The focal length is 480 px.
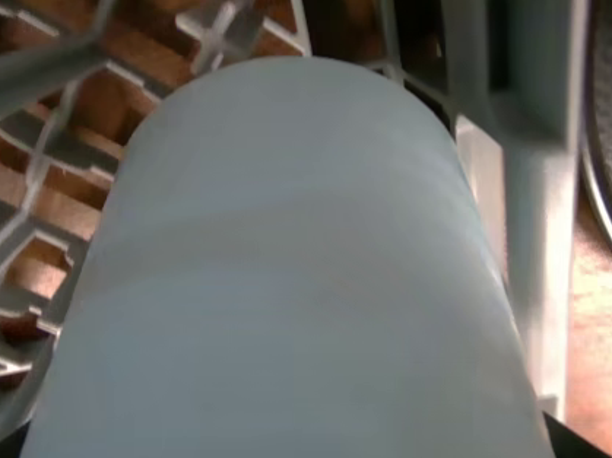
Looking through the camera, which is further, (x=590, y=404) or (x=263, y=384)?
(x=590, y=404)

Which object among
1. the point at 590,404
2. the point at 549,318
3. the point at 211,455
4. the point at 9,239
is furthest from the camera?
the point at 590,404

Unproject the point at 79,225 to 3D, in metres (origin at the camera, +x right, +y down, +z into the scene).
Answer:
(-0.094, -0.002, 0.194)

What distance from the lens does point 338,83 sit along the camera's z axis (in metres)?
0.079

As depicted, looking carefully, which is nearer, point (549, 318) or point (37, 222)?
point (549, 318)

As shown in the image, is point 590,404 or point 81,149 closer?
point 81,149

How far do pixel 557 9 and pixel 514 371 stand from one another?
0.056 m

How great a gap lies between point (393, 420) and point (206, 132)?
4.9 cm

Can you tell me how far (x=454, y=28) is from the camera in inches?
4.12

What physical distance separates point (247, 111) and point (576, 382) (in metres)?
0.262

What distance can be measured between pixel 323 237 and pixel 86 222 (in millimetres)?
162

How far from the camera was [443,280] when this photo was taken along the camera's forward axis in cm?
6.4

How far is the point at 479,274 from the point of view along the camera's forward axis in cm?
7.2

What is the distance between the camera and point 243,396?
0.050m

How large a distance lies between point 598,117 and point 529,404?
158mm

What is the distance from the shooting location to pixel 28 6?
15.0 cm

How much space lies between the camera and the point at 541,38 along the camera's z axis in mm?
81

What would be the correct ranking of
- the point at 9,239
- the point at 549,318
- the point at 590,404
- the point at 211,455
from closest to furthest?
the point at 211,455
the point at 549,318
the point at 9,239
the point at 590,404

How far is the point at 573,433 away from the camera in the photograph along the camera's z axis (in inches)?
2.61

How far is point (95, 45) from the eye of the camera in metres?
0.149

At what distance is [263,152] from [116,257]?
0.085 feet

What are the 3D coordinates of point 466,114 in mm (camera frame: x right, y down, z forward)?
(38, -27, 112)

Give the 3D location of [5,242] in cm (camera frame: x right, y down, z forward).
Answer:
(-10.9, 0.5, 16.8)
